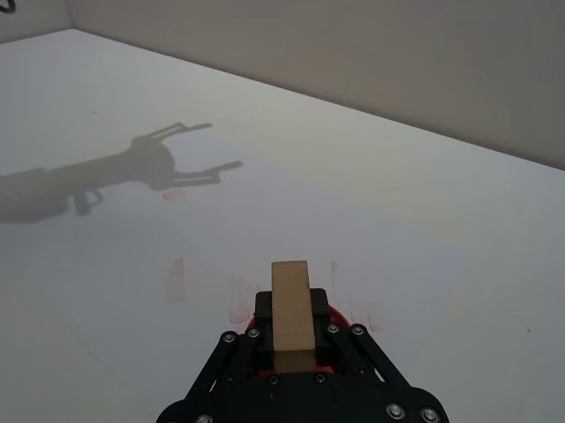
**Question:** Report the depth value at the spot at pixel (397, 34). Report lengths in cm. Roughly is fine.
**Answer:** 37 cm

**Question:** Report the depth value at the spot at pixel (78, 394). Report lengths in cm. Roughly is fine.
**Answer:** 18 cm

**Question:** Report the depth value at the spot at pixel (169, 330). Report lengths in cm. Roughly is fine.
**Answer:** 21 cm

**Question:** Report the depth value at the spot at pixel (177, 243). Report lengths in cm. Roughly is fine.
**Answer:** 26 cm

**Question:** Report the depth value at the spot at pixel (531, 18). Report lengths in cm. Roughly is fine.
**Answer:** 30 cm

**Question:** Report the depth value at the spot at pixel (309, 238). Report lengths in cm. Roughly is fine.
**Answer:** 27 cm

